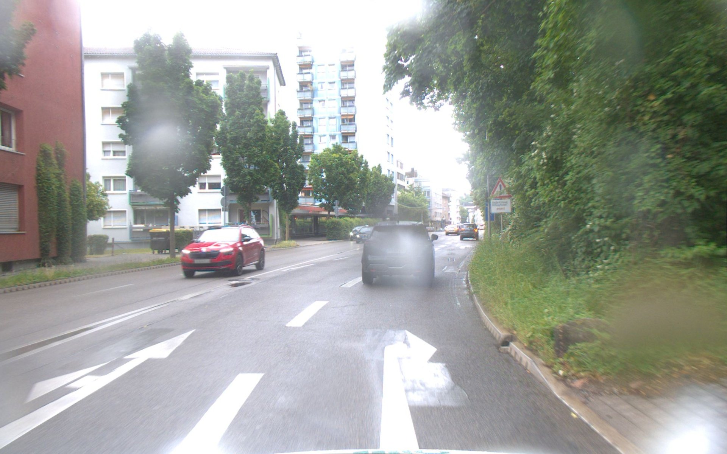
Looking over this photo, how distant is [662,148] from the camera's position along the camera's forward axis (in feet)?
23.1

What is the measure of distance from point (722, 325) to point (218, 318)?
7098 millimetres

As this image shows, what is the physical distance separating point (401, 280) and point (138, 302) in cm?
593

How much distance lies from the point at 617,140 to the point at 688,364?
114 inches

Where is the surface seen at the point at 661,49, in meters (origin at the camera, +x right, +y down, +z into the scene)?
(3.38, -1.92, 7.07)

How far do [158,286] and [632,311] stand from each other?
12124 millimetres

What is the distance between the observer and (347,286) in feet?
48.5

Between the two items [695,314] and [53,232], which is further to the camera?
[53,232]

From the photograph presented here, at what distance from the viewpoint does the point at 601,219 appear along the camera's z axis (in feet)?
24.8

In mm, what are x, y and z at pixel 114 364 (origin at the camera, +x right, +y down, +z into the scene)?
(-2807, 1489, 6742)

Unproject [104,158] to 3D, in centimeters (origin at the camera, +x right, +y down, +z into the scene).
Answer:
(-2215, -519, 5110)

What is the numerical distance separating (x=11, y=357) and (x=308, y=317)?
4.25 meters

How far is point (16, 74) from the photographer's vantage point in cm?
1573

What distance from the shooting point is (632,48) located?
674 centimetres

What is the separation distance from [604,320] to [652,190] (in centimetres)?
160

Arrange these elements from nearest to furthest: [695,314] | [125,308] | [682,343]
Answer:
[682,343] → [695,314] → [125,308]

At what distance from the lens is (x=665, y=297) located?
22.1 ft

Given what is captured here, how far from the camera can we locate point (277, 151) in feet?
137

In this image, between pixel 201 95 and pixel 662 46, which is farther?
pixel 201 95

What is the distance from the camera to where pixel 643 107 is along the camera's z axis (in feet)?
23.8

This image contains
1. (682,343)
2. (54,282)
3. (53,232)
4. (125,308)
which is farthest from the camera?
(53,232)

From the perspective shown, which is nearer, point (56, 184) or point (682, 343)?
point (682, 343)

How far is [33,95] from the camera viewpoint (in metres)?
23.3
